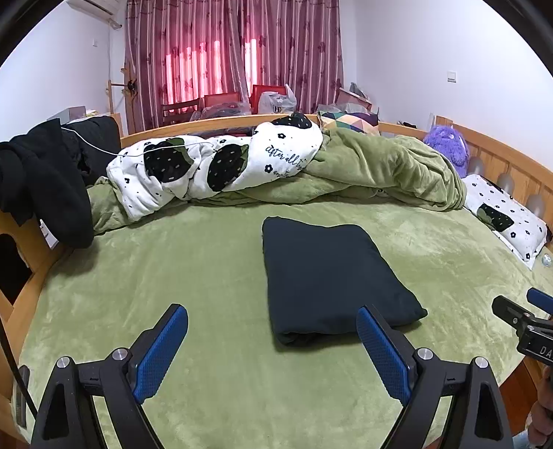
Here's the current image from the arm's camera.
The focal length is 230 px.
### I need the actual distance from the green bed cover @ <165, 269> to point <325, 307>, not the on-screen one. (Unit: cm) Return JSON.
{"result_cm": 36.9}

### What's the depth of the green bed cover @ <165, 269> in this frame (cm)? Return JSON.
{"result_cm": 47.8}

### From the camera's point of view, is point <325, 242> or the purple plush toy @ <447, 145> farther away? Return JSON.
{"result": "purple plush toy @ <447, 145>"}

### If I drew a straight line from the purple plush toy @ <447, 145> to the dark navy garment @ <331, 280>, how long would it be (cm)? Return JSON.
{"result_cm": 129.9}

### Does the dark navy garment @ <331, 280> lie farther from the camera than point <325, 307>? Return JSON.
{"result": true}

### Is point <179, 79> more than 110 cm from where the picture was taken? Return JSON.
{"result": true}

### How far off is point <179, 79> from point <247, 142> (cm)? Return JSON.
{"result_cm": 183.6}

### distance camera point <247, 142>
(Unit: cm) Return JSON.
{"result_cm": 74.3}

